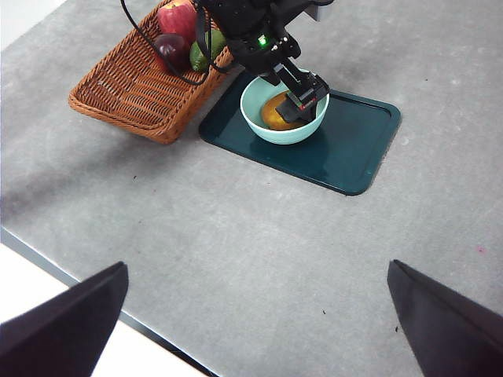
Question: lateral offset of the bowl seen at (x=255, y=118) from the end effector's fingertips.
Answer: Left 3 mm

Question: distance from fingertips to the fruit?
Answer: Approx. 379 mm

Question: How far forward along the approach axis does the bowl sit relative to the gripper's fingertips?
Answer: Approx. 391 mm

